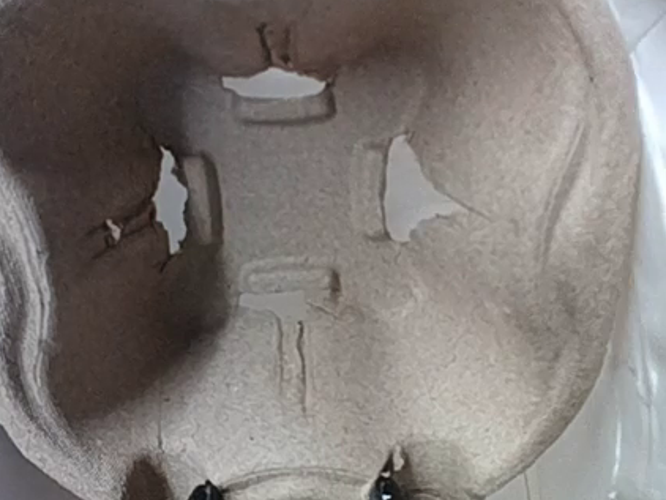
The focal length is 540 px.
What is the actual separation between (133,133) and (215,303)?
0.038 meters

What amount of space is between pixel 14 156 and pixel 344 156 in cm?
6.0

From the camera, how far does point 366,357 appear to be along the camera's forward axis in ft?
0.344

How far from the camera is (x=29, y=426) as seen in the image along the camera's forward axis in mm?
74

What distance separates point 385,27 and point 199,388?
72 mm

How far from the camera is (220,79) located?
0.313 ft

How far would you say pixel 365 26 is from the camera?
0.079 metres

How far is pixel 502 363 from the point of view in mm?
91

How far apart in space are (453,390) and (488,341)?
11mm

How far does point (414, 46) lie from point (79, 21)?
0.177 ft

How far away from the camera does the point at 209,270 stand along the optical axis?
0.357ft

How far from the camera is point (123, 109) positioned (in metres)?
0.089

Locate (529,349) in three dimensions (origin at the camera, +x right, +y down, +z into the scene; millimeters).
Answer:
(33, 17, 87)

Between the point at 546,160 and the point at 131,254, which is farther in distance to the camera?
the point at 131,254

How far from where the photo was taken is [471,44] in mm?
80

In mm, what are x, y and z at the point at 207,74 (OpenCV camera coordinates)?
(-22, -32, 93)

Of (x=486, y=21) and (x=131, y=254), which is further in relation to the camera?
(x=131, y=254)

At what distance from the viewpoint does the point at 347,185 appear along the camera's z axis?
0.348 feet

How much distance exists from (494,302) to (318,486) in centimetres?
4.4

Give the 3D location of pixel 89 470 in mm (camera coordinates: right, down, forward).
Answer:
(-40, 37, 79)
